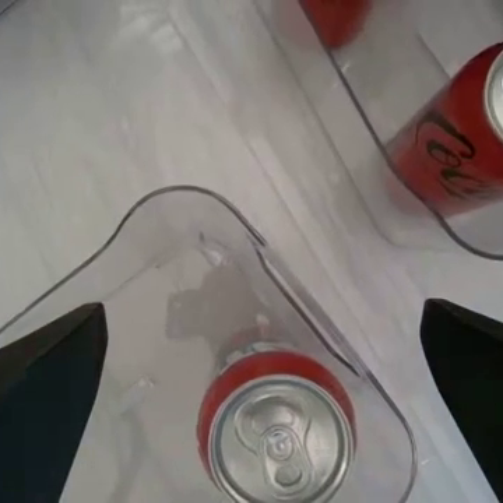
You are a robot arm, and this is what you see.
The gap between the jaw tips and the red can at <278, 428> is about 8 cm.
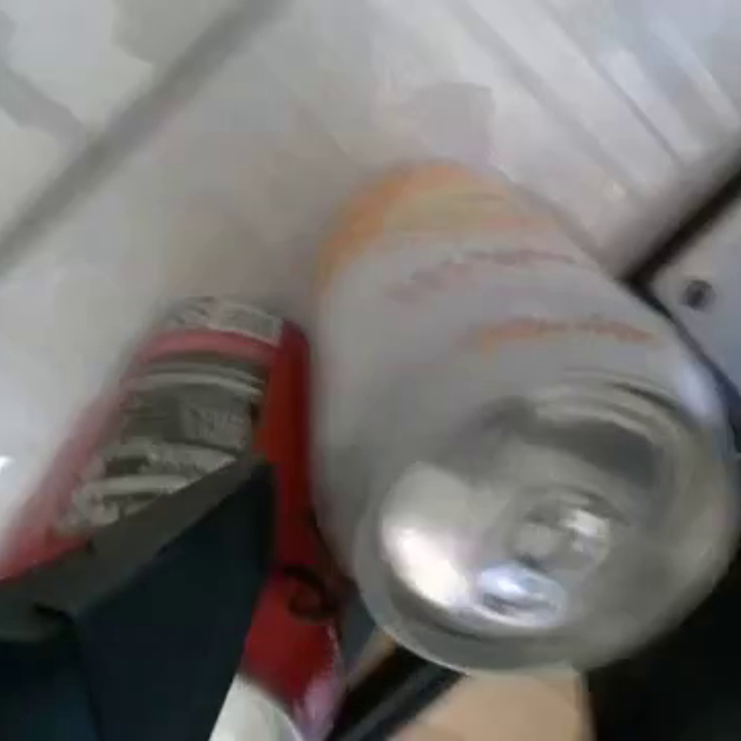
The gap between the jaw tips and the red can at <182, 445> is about 6 cm.
